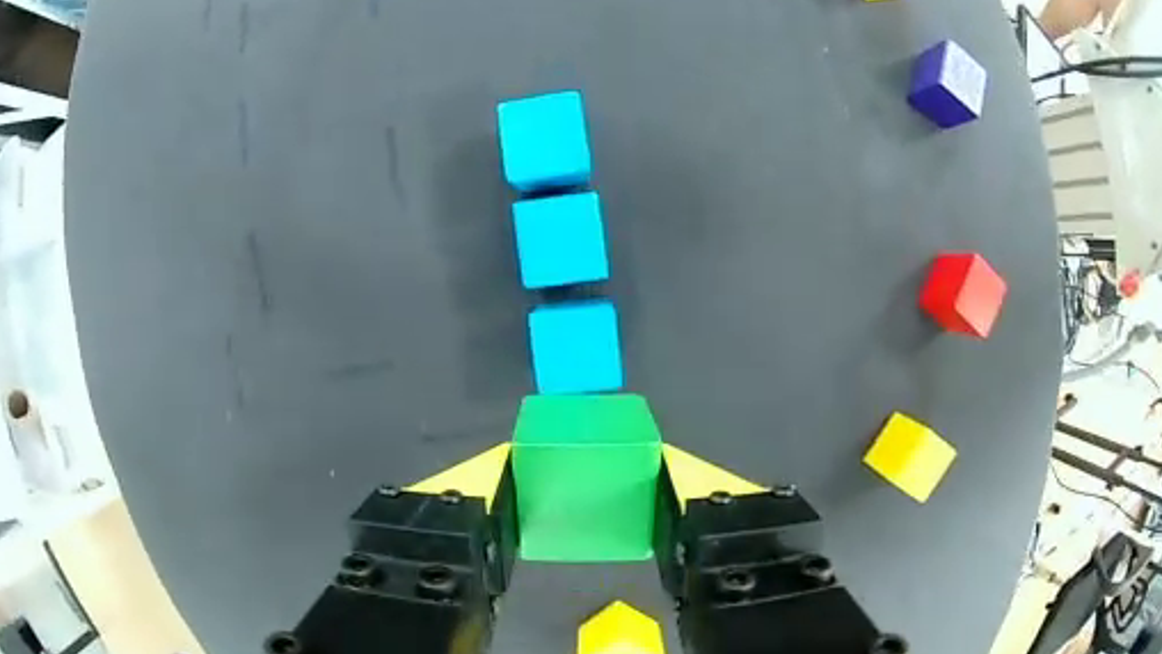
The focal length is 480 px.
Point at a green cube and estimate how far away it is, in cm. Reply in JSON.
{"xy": [586, 451], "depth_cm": 9.3}
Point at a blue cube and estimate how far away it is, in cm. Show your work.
Pixel: (559, 229)
Edges: (516, 247), (603, 234)
Apparent size = √((603 - 516)² + (247 - 234)²) = 88 px
Physical size ≈ 3.0 cm
Depth = focal length × physical size / apparent size = 480 × 3.0 / 88 = 16.4 cm
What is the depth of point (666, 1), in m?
0.19
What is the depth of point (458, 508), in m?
0.07
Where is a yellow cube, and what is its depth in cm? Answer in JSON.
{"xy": [911, 453], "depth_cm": 17.2}
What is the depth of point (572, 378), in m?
0.17
